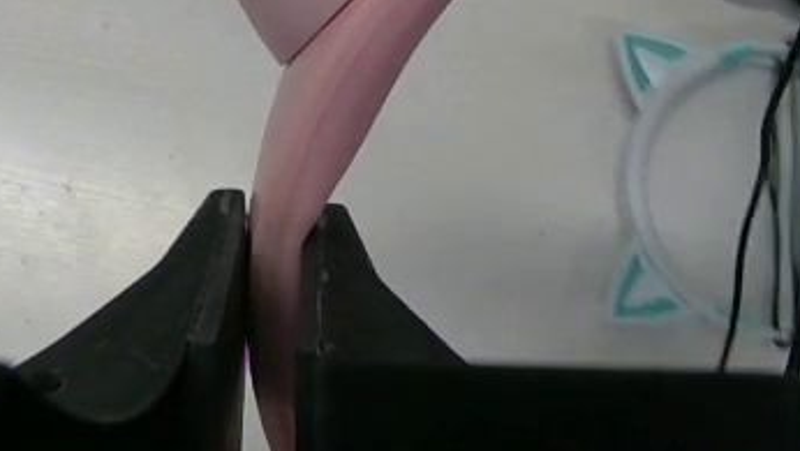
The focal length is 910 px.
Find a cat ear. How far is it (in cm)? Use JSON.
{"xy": [643, 54], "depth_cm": 52.9}
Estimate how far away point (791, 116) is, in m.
0.545
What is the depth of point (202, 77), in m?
0.526
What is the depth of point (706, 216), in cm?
53.2
